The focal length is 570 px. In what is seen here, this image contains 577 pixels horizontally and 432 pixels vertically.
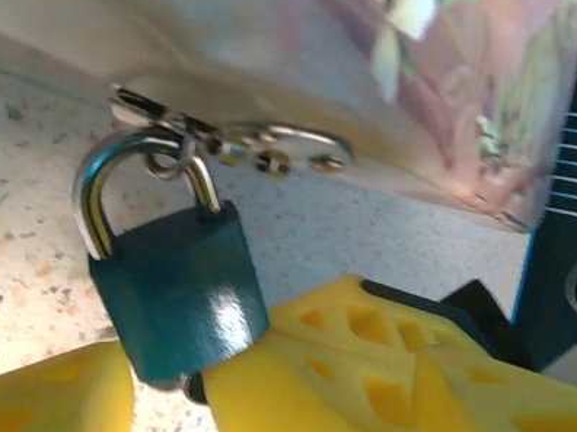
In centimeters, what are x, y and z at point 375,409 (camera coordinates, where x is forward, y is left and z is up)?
(10.6, -1.5, -3.5)

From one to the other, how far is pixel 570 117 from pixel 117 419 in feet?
2.244

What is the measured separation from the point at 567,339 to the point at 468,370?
62.3 centimetres

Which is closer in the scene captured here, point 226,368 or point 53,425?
point 53,425

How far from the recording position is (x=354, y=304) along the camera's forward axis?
0.128m

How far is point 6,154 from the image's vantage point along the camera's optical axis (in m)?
0.118

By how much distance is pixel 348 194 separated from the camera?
0.250 meters

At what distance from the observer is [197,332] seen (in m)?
0.091

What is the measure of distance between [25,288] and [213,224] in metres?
0.067

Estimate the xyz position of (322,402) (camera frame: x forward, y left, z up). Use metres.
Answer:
(0.098, -0.006, -0.031)

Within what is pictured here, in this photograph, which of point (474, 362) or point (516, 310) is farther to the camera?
point (516, 310)

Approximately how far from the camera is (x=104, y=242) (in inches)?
3.28

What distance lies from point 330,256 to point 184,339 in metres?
0.162

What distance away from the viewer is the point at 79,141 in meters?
0.132

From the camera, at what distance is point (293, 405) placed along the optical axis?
9.9 centimetres

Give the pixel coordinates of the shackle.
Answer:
(108, 200)

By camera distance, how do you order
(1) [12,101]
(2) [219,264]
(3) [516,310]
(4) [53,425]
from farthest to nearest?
(3) [516,310]
(1) [12,101]
(2) [219,264]
(4) [53,425]

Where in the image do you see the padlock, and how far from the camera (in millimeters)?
[181,287], 86 millimeters

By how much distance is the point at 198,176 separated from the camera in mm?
84
